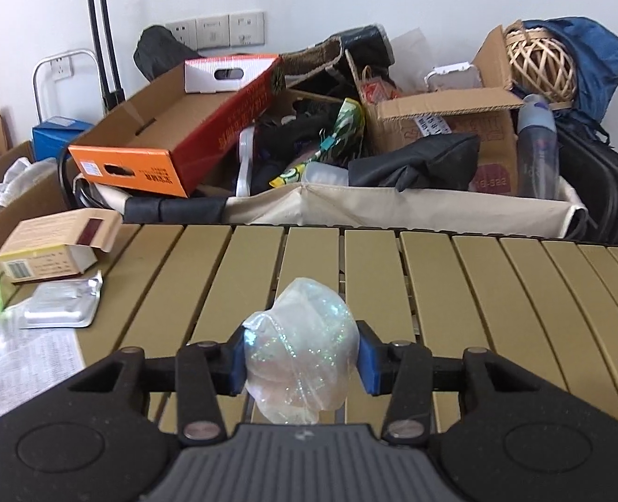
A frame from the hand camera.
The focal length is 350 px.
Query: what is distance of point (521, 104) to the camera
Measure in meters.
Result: 0.359 meters
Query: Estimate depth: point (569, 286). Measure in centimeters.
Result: 29.0 centimeters
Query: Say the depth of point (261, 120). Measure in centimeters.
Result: 52.1 centimeters
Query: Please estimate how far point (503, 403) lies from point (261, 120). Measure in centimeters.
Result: 53.0 centimeters
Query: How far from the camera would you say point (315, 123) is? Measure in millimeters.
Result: 451 millimeters
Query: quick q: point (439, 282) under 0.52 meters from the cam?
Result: yep
